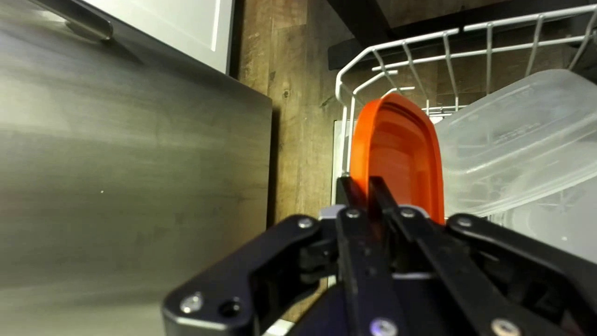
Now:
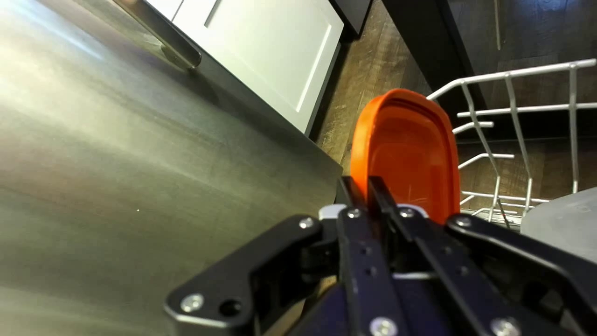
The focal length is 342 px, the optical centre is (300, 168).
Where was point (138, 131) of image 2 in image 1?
[74, 116]
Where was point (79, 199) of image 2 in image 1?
[43, 197]
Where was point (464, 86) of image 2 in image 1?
[375, 52]
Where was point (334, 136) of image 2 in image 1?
[254, 67]
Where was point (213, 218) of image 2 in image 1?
[170, 178]
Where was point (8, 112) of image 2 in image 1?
out of view
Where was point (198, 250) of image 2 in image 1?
[166, 209]
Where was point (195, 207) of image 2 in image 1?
[151, 173]
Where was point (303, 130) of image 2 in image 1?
[223, 70]
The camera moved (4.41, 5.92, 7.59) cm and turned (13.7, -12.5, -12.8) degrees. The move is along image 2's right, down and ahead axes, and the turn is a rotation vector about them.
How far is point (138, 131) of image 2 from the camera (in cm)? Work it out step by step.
Match in image 1: (74, 116)
Lens distortion: small
With the camera's turn undone = (74, 116) rotated by (-13.7, 12.5, 12.8) degrees = (178, 164)
Shift in x = 178 - 138 = 40 px
Pixels from centre = 178 - 300 = -122 px
Depth = (focal length * move right - pixels from centre * move ahead) / shift = (342 * 4.41 - (-122) * 7.59) / 40 = (1508.22 - (-925.98)) / 40 = 2434.2 / 40 = 60.9 cm
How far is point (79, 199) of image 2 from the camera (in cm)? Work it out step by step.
Match in image 1: (43, 197)
Lens distortion: small
With the camera's turn undone = (43, 197) rotated by (-13.7, 12.5, 12.8) degrees = (131, 227)
Shift in x = 131 - 79 = 52 px
Pixels from centre = 131 - 300 = -169 px
Depth = (focal length * move right - pixels from centre * move ahead) / shift = (342 * 4.41 - (-169) * 7.59) / 52 = (1508.22 - (-1282.71)) / 52 = 2790.93 / 52 = 53.7 cm
